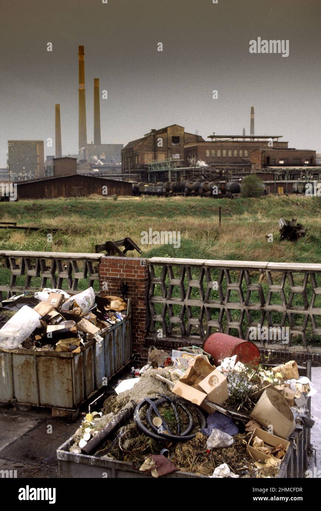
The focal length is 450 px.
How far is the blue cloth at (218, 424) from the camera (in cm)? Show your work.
Opposite edges: (201, 430), (238, 430)
True size ≈ 36.5 cm
Size in the image = 238 - 201 = 37 px
Distance = focal length × true size / size in the image = 450 × 36.5 / 37 = 443.9 cm
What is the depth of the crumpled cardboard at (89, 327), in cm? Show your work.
Opposite edges: (78, 321), (96, 334)
True size ≈ 30.1 cm
Size in the image = √((96 - 78)² + (334 - 321)²) = 22 px
Distance = focal length × true size / size in the image = 450 × 30.1 / 22 = 615.7 cm
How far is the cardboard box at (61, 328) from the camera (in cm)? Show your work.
Opposite edges: (46, 328), (76, 328)
True size ≈ 39.0 cm
Size in the image = 76 - 46 = 30 px
Distance = focal length × true size / size in the image = 450 × 39.0 / 30 = 585.0 cm
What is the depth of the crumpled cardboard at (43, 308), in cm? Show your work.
Opposite edges: (40, 317), (52, 305)
True size ≈ 23.5 cm
Size in the image = √((52 - 40)² + (317 - 305)²) = 17 px
Distance = focal length × true size / size in the image = 450 × 23.5 / 17 = 622.1 cm
